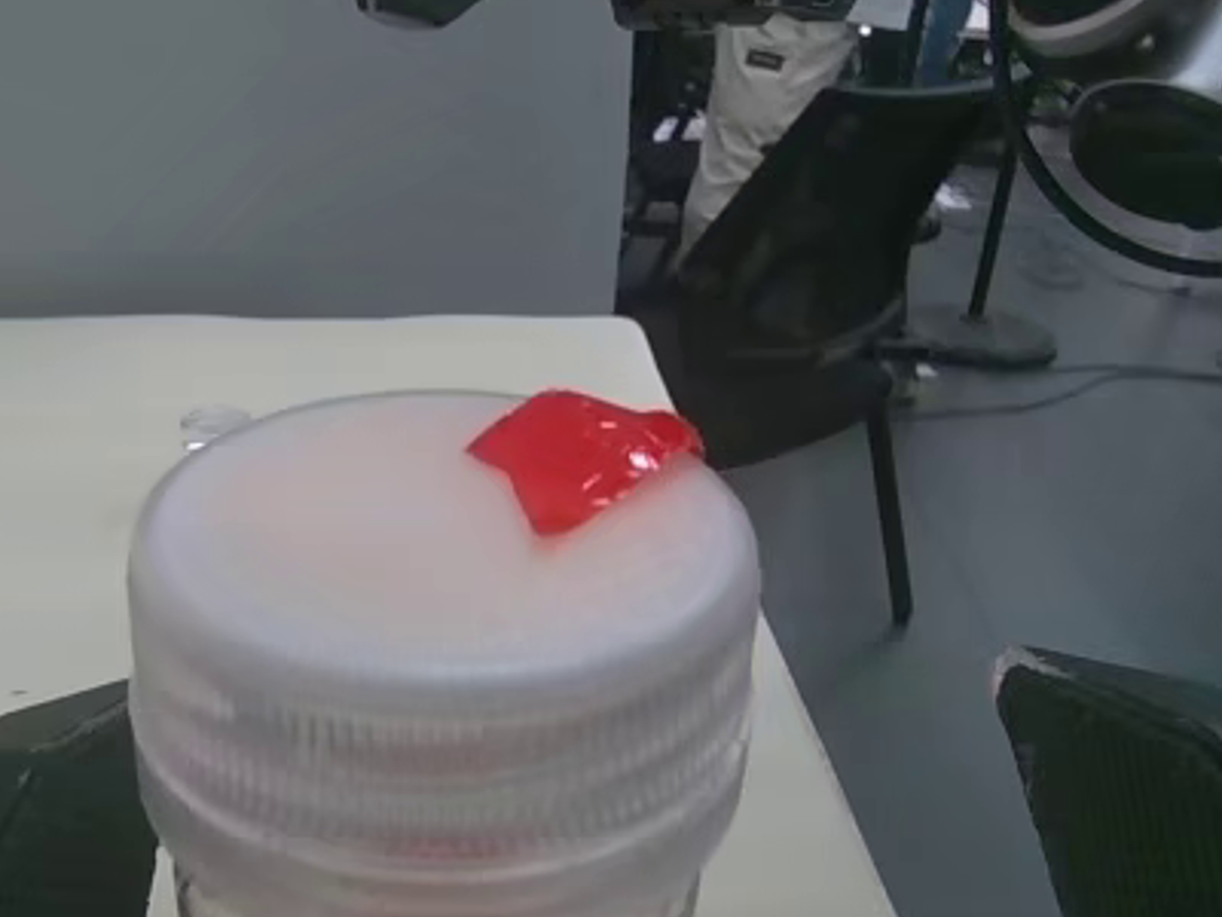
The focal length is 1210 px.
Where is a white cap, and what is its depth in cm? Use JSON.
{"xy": [432, 722], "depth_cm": 5.9}
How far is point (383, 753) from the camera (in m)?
0.059
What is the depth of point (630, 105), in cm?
64.6
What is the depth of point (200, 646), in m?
0.063
